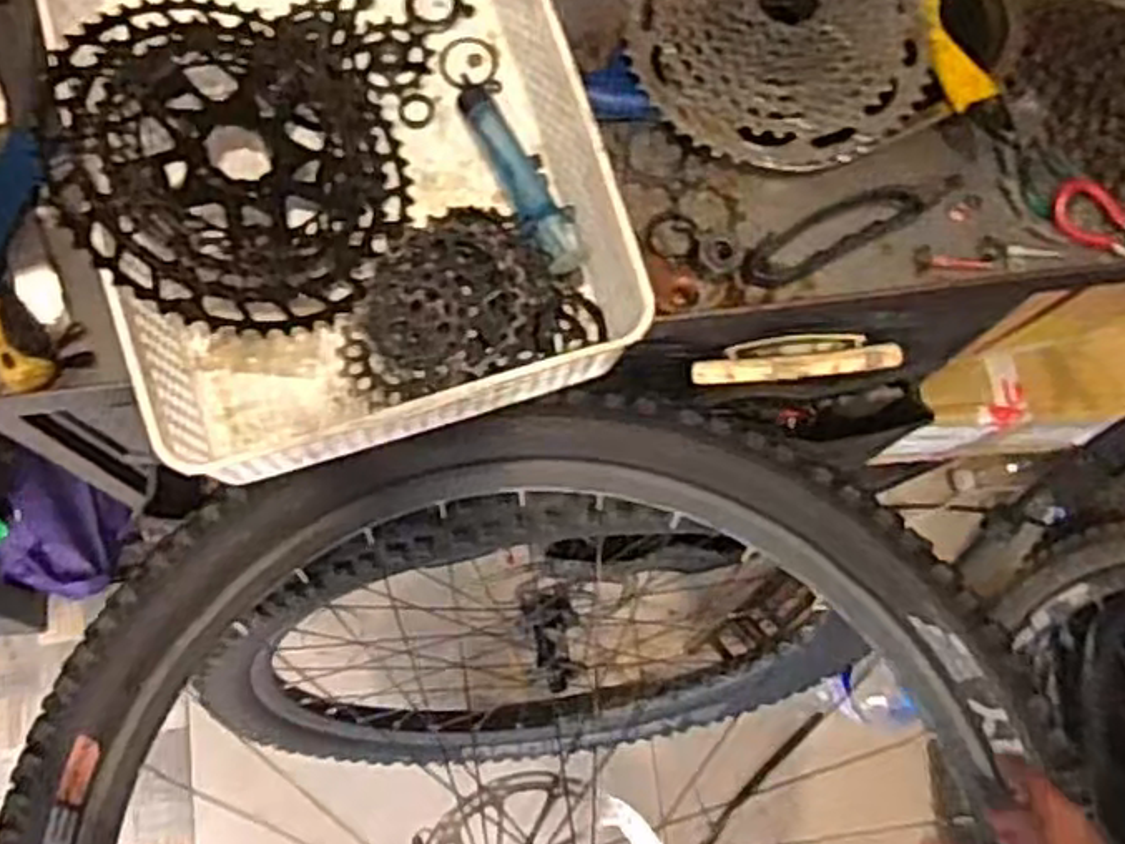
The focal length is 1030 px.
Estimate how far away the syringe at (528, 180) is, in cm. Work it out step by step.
Endpoints: (463, 88), (577, 273)
True size ≈ 12.2 cm
Size in the image = √((577 − 463)² + (273 − 88)²) = 217 px
Depth = focal length × true size / size in the image = 1030 × 12.2 / 217 = 57.9 cm
